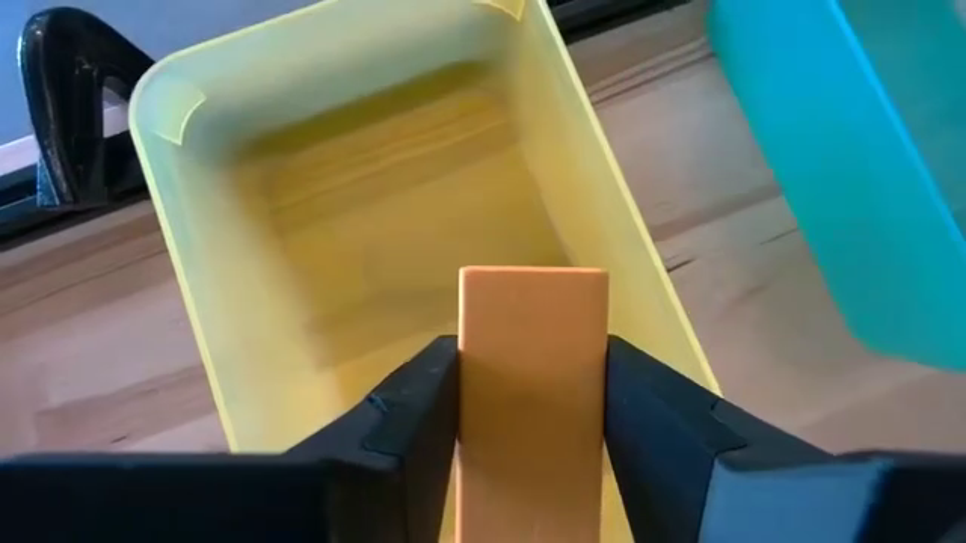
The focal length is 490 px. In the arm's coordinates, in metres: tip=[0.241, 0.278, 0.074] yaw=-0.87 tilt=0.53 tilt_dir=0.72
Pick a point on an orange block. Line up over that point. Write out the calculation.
Orange block: at (532, 347)
Where the gripper would land: (531, 361)
Gap right in the image ~ 0.000 m
Gap up in the image ~ 0.003 m
Image right, in the arm's axes = (cos(yaw), sin(yaw)) = (cos(-0.87), sin(-0.87)) = (0.645, -0.764)
Image up, in the arm's axes = (-sin(yaw), cos(yaw)) = (0.764, 0.645)
Move = gap right * image right + gap up * image up = 0.000 * (0.645, -0.764) + 0.003 * (0.764, 0.645) = (0.002, 0.002) m
Target = tip + move = (0.241, 0.278) + (0.002, 0.002) = (0.243, 0.280) m
Length of the move = sqrt(0.002**2 + 0.002**2) = 0.003 m
Lined up before moving (within 0.02 m)? 0.003 < 0.02, so yes
